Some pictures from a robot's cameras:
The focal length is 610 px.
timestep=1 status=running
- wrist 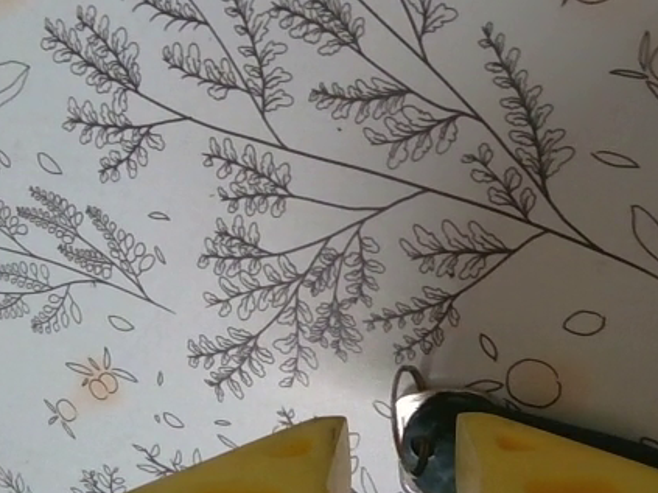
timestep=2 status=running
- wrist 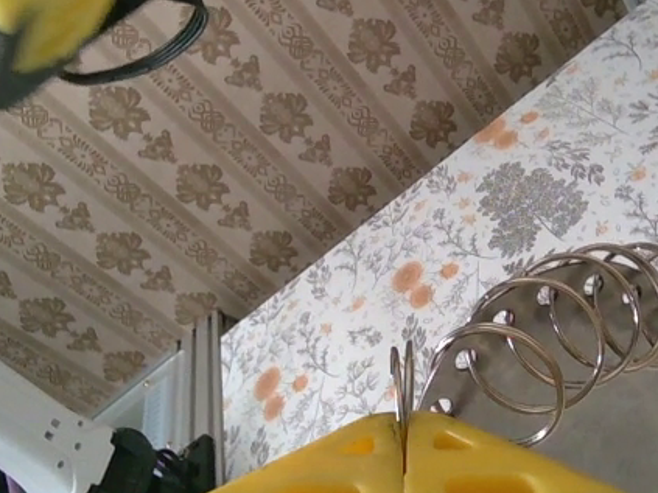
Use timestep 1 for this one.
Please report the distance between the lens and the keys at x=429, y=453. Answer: Maybe 0.108 metres.
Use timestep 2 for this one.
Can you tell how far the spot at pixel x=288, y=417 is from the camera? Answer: That's 0.651 metres.
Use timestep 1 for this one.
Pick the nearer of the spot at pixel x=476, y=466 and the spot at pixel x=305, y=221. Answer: the spot at pixel x=476, y=466
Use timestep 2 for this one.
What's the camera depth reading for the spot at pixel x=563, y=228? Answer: The camera is 0.555 metres from the spot at pixel x=563, y=228.
